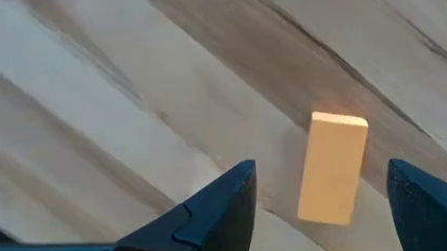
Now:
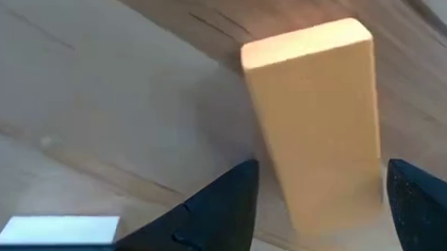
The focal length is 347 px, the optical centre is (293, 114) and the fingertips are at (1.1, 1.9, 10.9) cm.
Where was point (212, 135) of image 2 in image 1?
[287, 161]
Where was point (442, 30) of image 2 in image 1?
[416, 126]
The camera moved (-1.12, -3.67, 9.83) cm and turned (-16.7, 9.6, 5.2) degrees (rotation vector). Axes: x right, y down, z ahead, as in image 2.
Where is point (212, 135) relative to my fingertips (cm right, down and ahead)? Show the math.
Same point in image 1: (287, 161)
Lens distortion: small
Without the rotation = (287, 161) rotated by (16.7, -9.6, -5.2) degrees = (227, 62)
Disparity in y = 62 - 135 = -73 px
Pixels from centre = 62 - 114 = -52 px
Depth = (focal length * move down - pixels from centre * move ahead) / disparity = (347 * (-3.67) - (-52) * 9.83) / (-73) = (-1273.49 - (-511.16)) / (-73) = -762.33 / (-73) = 10.4 cm
Right of the camera = (x - centre x) * depth / focal length = (212 - 293) * 10.4 / 347 = -2.4 cm
Down from the camera = (y - centre y) * depth / focal length = (135 - 114) * 10.4 / 347 = 0.6 cm
Offset = (right, down, depth) - fingertips = (-2.4, 0.6, 10.4) - (1.1, 1.9, 10.9) = (-3.5, -1.3, -0.5) cm
Between the fingers? maybe
